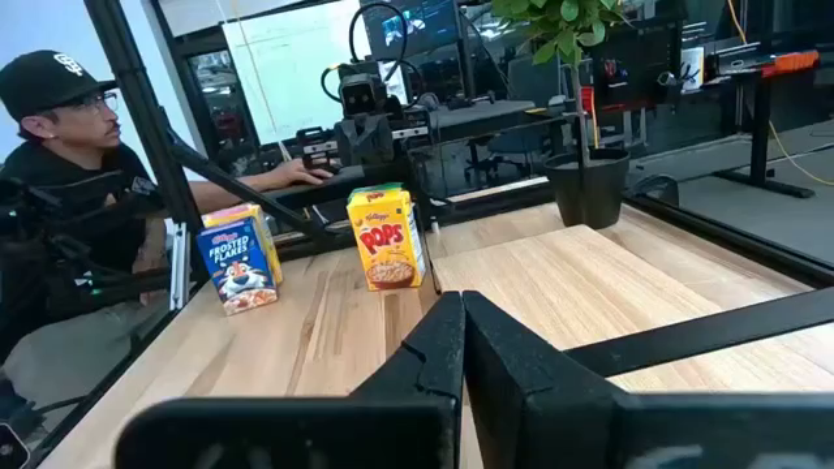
1. For someone facing the lens head-on, which arm, left or right, would have to reach across their body to touch the blue cereal box @ (236,242)?
Left.
2. If a marble started at the blue cereal box @ (236,242) and rolled straight toward the right edge of the photo, would it cross the photo's centre line?
Yes.
